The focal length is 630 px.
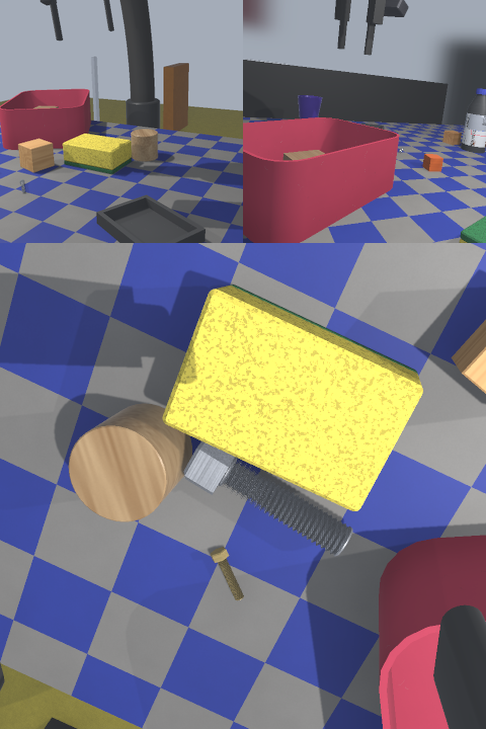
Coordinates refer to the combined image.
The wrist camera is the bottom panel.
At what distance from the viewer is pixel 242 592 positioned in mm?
320

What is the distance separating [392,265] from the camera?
25.5cm

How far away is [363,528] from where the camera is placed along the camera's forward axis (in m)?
0.30

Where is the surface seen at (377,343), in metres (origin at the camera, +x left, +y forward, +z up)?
(-0.058, 0.267, 0.061)

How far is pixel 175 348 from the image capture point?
28.6 centimetres

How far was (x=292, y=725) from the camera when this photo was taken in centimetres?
34.7

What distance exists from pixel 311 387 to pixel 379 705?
18.4 cm

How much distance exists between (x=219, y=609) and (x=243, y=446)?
0.11 meters

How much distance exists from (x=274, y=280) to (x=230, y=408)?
6.1 centimetres

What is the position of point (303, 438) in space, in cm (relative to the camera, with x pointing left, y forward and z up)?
(-2.4, 25.1, 1.9)

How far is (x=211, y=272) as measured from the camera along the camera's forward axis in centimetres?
27.1

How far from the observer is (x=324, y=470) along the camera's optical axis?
25.4 centimetres

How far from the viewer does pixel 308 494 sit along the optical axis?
0.30 meters

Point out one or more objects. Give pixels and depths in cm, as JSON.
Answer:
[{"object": "cylinder", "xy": [129, 463], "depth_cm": 26.4}, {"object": "bolt", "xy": [273, 500], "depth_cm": 28.3}, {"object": "sponge", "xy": [290, 396], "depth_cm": 24.6}]
